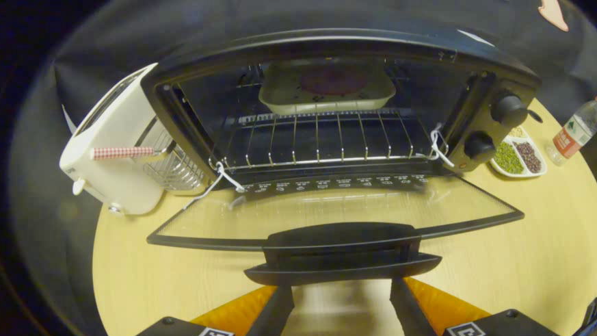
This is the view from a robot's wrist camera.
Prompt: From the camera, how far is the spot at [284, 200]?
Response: 25.1 cm

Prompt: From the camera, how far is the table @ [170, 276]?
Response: 21.1 cm

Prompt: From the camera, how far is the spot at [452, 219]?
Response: 19.4 cm

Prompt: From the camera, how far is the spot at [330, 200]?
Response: 24.1 cm

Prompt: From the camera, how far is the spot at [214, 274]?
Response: 20.8 cm

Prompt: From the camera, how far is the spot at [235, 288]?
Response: 19.5 cm

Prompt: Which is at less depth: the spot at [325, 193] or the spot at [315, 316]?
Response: the spot at [315, 316]

